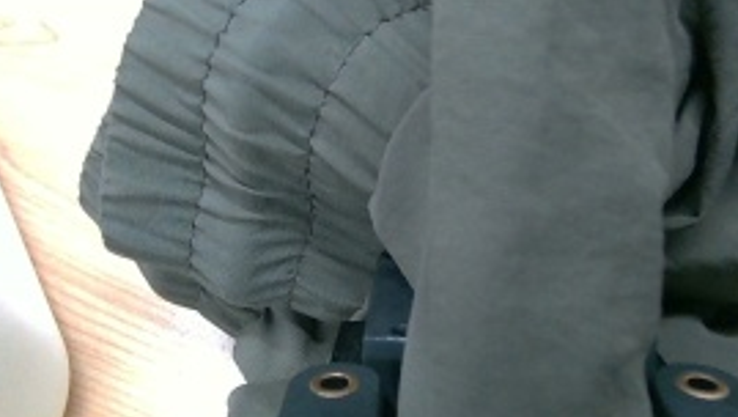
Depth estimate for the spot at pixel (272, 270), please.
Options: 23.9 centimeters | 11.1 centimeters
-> 11.1 centimeters
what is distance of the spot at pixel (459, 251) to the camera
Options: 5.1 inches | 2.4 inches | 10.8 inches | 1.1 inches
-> 2.4 inches
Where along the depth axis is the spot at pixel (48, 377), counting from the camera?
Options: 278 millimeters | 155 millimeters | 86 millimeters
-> 155 millimeters
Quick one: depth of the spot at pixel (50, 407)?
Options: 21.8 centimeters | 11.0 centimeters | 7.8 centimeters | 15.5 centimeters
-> 15.5 centimeters
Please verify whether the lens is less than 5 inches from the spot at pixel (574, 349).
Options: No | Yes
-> Yes
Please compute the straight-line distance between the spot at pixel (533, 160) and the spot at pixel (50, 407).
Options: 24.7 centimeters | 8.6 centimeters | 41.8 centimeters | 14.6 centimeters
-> 14.6 centimeters
